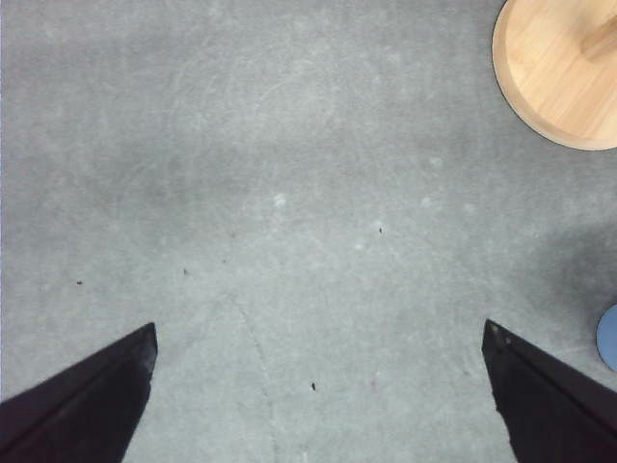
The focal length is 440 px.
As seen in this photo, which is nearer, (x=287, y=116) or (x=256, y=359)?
(x=256, y=359)

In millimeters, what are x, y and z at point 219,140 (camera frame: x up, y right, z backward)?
(69, -78, -334)

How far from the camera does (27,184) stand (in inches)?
12.57

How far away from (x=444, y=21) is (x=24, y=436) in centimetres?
38.3

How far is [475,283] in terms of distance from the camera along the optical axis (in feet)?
1.106

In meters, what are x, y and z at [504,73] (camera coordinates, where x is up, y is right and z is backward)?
(0.124, 0.145, -0.348)

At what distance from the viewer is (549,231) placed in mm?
346

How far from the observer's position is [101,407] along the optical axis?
0.091 metres

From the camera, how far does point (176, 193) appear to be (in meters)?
0.327

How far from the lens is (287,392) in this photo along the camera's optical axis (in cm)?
31.8

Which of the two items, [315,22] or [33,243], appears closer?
[33,243]

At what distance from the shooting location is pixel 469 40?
0.359m

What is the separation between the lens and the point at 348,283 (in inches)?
12.99

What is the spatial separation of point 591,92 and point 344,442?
32.7 cm

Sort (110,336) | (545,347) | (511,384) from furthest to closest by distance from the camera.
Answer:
1. (545,347)
2. (110,336)
3. (511,384)

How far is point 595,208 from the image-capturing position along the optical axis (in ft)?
1.152

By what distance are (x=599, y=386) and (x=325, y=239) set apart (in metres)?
0.248

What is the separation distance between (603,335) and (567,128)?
0.161m

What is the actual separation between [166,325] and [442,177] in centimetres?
23.6

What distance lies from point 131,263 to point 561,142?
0.343 m

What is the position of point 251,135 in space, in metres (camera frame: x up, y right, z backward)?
(0.073, -0.054, -0.336)

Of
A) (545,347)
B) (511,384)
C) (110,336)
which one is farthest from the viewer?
(545,347)

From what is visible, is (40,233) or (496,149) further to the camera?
(496,149)
